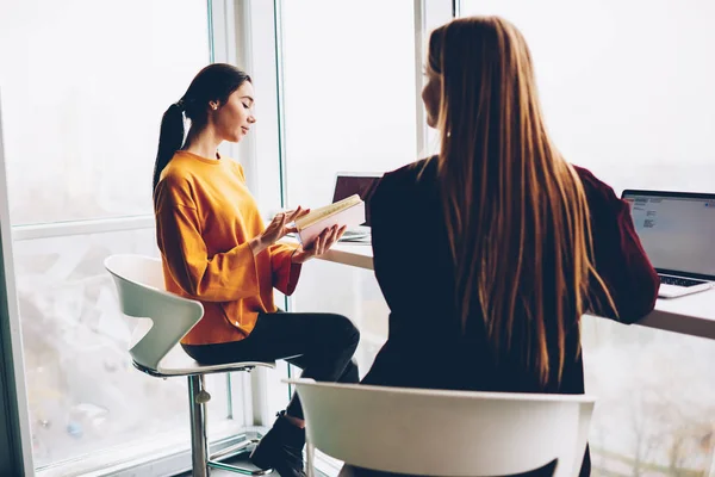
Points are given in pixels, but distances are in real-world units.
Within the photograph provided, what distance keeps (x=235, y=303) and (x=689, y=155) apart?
1.15 m

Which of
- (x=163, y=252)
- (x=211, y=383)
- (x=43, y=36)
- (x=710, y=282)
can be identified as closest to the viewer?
(x=710, y=282)

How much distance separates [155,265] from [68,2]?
957 millimetres

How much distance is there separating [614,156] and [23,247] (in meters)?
1.82

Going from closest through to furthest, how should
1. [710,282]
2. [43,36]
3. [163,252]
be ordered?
[710,282] → [163,252] → [43,36]

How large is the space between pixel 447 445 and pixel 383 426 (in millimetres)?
85

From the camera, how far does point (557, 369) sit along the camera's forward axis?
1076mm

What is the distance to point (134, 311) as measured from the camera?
5.86ft

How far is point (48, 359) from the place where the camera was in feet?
7.72

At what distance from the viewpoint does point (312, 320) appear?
1.89m

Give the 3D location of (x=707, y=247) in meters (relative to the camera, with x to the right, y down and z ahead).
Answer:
(0.71, 0.02, 1.42)

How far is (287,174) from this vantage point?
9.00ft

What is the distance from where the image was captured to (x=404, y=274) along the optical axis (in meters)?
1.11

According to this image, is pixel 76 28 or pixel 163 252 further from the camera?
pixel 76 28

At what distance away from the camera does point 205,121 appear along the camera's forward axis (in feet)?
6.32

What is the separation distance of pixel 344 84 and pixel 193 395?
1.21m

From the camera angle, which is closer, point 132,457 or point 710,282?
point 710,282

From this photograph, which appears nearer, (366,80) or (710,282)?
(710,282)

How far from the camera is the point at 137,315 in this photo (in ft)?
5.81

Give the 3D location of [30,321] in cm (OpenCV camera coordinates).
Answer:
(-108, 27, 230)

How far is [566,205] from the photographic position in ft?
3.35

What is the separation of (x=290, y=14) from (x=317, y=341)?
138 cm

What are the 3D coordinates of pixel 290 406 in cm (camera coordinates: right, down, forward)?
(-18, 45, 188)
